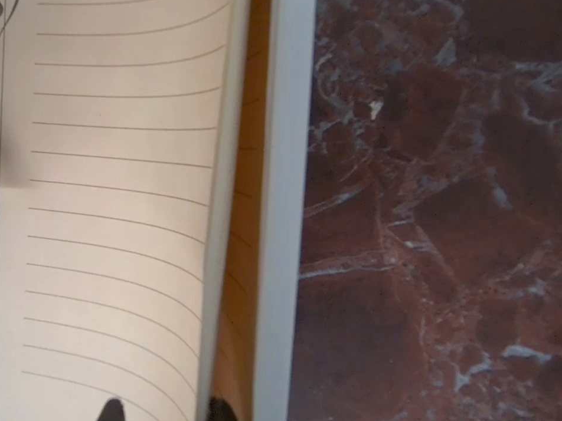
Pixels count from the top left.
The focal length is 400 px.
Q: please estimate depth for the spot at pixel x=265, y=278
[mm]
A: 94 mm
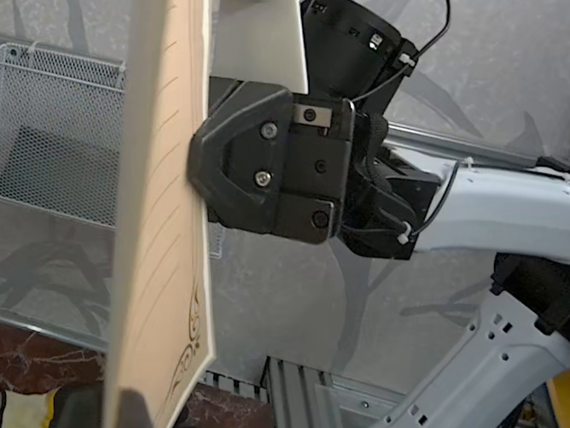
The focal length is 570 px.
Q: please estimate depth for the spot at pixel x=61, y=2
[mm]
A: 715 mm
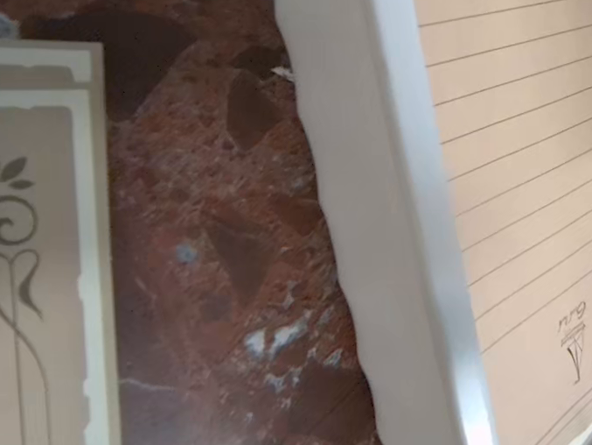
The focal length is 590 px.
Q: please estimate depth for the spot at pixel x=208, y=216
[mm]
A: 159 mm
